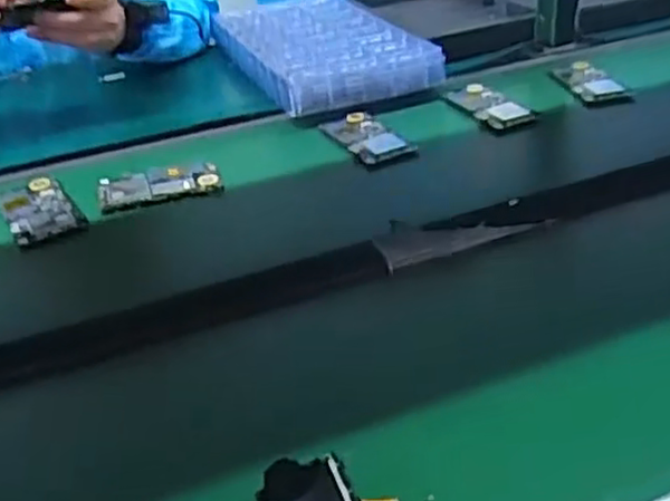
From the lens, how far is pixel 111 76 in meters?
1.12

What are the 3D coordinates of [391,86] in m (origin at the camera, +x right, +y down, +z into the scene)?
(0.068, -0.198, 0.962)

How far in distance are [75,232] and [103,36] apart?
279mm

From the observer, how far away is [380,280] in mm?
698

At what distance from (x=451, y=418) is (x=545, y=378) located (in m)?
0.08

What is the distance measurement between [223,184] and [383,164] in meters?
0.17

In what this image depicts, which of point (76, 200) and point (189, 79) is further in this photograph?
point (189, 79)

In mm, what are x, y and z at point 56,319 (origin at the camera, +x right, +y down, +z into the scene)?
(-272, 68, 784)

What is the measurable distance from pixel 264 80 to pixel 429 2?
44.0 cm

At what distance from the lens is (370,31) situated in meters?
1.08

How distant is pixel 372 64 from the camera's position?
955 mm

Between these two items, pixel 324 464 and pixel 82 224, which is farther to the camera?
pixel 82 224

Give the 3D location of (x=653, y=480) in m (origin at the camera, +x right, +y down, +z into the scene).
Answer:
(0.212, 0.153, 0.524)

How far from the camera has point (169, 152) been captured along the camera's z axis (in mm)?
888

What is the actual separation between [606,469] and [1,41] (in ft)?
3.13

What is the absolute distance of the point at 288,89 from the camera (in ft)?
3.03

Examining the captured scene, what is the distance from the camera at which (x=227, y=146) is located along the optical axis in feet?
2.91

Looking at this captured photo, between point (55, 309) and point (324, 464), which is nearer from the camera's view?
point (324, 464)

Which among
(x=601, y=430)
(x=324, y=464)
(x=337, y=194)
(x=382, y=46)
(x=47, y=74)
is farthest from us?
(x=47, y=74)

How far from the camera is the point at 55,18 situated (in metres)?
0.90

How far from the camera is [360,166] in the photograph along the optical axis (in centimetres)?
84.6

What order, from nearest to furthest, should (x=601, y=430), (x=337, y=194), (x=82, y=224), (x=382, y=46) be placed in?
(x=601, y=430) < (x=82, y=224) < (x=337, y=194) < (x=382, y=46)

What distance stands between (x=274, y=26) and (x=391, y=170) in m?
0.39
